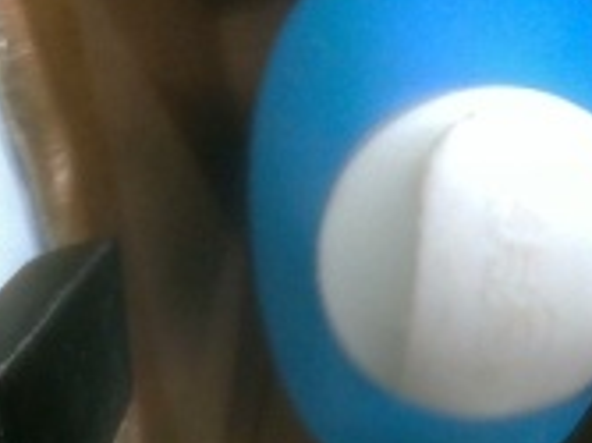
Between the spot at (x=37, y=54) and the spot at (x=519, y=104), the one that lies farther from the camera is the spot at (x=37, y=54).
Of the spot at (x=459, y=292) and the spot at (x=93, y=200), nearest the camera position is the spot at (x=459, y=292).
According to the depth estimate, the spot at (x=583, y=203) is 68 mm from the camera.
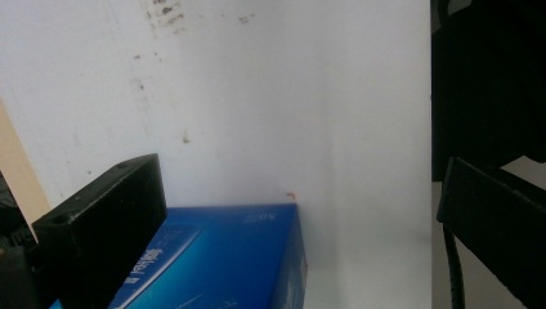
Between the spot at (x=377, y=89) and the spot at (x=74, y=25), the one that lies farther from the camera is the spot at (x=74, y=25).
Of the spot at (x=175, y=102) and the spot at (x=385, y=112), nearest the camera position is the spot at (x=385, y=112).
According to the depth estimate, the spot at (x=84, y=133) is 345 mm from the camera.
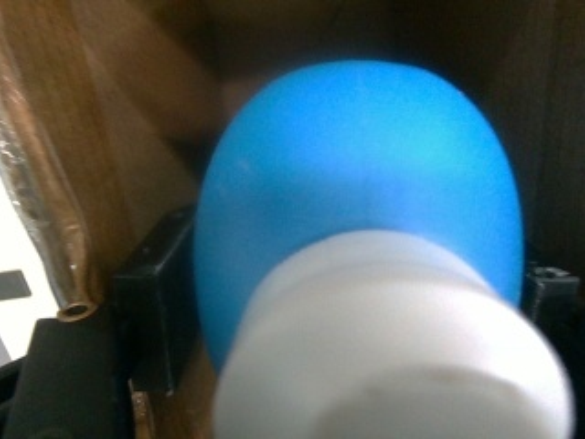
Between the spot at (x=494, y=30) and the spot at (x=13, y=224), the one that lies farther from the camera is the spot at (x=13, y=224).
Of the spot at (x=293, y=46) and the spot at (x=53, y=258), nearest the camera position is the spot at (x=53, y=258).
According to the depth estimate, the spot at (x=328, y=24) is 195 mm from the camera.
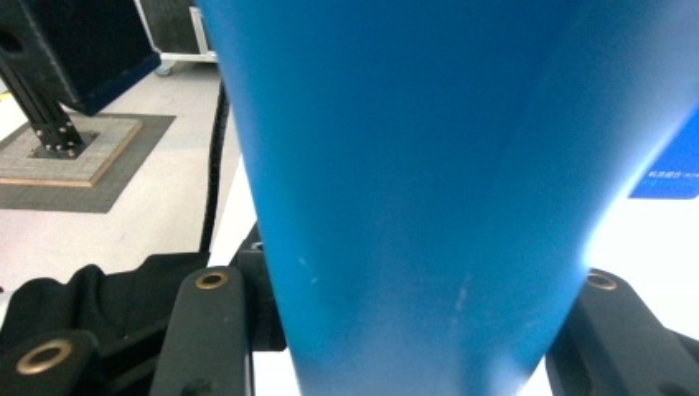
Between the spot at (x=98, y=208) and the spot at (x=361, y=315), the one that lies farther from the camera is the spot at (x=98, y=208).
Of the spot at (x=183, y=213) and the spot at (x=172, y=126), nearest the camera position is the spot at (x=183, y=213).
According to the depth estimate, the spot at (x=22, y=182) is 1147 mm from the camera.
